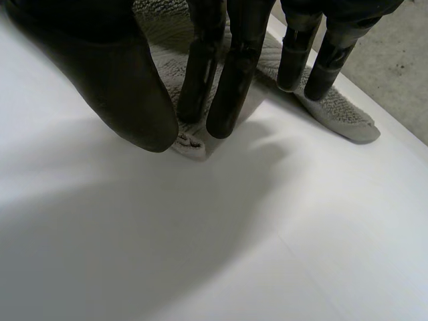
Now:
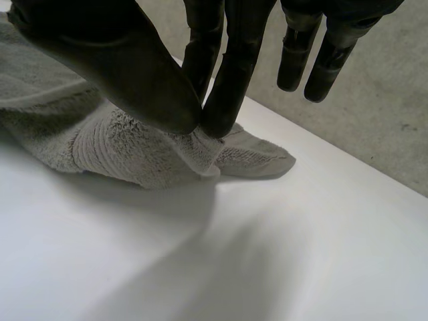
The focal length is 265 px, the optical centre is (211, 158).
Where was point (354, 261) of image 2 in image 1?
out of view
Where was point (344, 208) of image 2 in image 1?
[422, 205]
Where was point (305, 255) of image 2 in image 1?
[376, 248]
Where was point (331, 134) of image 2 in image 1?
[411, 117]
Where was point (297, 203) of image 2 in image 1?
[371, 185]
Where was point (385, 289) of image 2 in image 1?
out of view
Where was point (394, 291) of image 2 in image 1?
out of view
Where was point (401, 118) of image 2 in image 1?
out of view
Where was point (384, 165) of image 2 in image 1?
out of view
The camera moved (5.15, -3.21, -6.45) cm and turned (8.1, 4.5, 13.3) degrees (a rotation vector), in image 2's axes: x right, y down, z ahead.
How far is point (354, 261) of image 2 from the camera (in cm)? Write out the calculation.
Same point in image 1: out of view, so can't triangulate
Depth ≈ 35.0 cm
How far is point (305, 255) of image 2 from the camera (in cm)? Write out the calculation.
Same point in image 1: (376, 248)
Lens distortion: small
Without the rotation = (376, 248) rotated by (-8.1, -4.5, -13.3) degrees = (376, 247)
Parallax in x = 376 - 305 = 71 px
Pixels from centre = 376 - 211 = 165 px
Depth = (focal length * move right - pixels from centre * move ahead) / parallax = (265 * 5.15 - 165 * (-6.45)) / 71 = (1364.75 - (-1064.25)) / 71 = 2429 / 71 = 34.2 cm
